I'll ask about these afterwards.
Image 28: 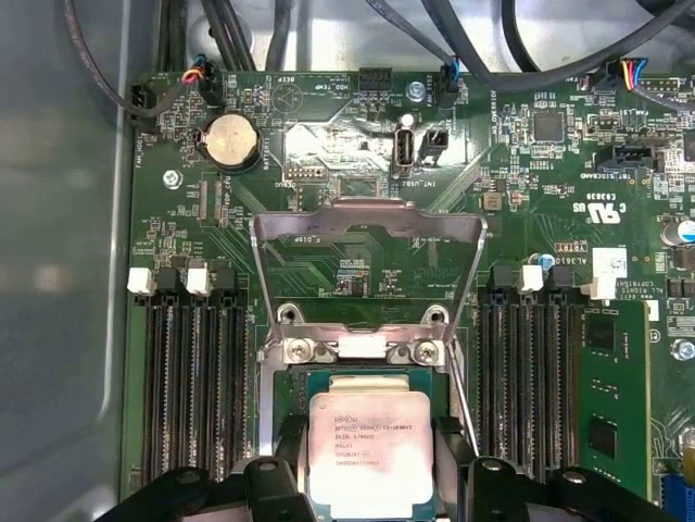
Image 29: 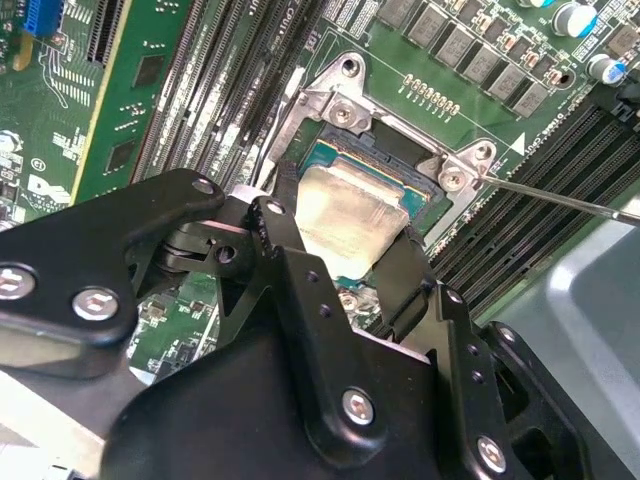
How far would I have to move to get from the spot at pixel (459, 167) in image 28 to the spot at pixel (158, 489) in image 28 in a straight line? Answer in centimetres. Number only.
14.2
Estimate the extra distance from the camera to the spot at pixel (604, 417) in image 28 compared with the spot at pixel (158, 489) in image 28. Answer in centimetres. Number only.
4.1
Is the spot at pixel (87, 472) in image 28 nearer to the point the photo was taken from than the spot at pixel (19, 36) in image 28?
nope
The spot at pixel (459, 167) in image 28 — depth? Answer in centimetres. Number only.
16.6
